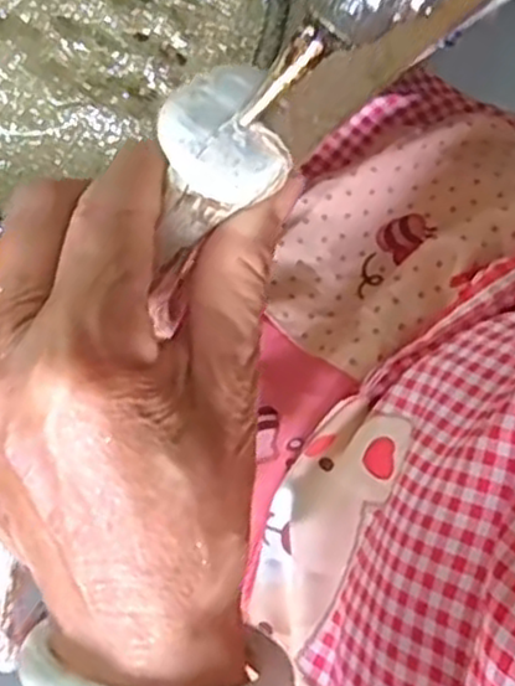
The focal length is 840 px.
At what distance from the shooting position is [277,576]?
0.405 m

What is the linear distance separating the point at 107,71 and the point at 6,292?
0.209 meters

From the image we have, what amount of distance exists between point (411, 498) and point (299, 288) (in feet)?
0.556

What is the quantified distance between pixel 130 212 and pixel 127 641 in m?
0.099

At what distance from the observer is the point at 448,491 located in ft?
1.073

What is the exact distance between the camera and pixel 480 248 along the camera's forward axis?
440mm

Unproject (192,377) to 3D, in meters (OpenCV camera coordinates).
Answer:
(-0.016, 0.008, 0.201)

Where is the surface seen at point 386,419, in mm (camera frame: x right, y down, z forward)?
(57, 32, 394)

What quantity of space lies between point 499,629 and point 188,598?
0.320 ft

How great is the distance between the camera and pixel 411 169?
490 mm

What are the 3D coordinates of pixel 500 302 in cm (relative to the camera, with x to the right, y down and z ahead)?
(11.4, -2.1, 41.1)

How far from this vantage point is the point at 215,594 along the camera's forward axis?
20.8 centimetres

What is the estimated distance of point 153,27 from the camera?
1.210ft

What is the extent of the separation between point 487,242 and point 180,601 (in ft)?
0.974

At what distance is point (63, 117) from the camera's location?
0.364 meters

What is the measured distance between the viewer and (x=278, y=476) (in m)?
0.429

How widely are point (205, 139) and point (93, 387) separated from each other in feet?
0.194

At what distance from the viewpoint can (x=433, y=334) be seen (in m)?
0.413
